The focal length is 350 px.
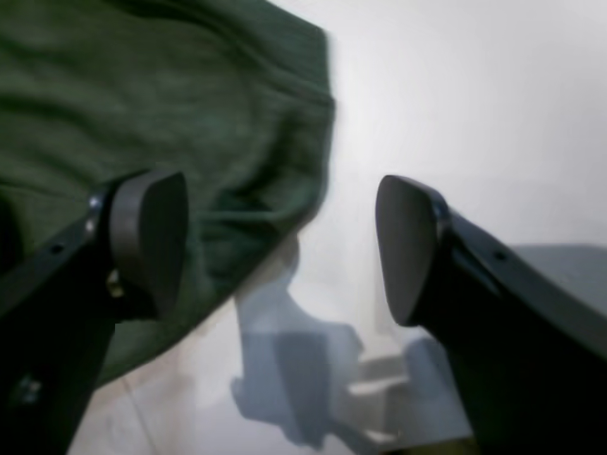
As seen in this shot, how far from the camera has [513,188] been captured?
11.1 centimetres

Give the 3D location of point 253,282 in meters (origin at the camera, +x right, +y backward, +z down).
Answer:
(-0.021, -0.140, 0.023)

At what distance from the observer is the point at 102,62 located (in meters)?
0.15

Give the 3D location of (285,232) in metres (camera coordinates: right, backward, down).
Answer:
(-0.007, -0.131, 0.002)

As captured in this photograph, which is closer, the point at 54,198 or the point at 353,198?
the point at 353,198

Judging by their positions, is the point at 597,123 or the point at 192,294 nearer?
the point at 597,123

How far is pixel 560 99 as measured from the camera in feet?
0.35

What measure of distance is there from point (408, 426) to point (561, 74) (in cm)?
12.3

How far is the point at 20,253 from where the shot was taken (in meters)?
0.16

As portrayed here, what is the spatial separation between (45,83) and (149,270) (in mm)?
152

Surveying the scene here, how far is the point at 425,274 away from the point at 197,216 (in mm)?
93

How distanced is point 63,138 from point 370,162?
0.487 ft

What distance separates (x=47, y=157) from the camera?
16.7 centimetres

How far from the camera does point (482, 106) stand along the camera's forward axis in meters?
0.11

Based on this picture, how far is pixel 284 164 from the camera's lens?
0.427 feet

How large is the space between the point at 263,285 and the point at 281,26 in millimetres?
99

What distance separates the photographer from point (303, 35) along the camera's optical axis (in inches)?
4.93

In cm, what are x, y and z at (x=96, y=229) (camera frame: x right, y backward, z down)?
(-4.4, -7.1, 0.0)

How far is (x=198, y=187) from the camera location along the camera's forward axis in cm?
14.0

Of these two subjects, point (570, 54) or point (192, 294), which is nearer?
point (570, 54)

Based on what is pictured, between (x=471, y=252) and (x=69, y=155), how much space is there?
0.18 metres
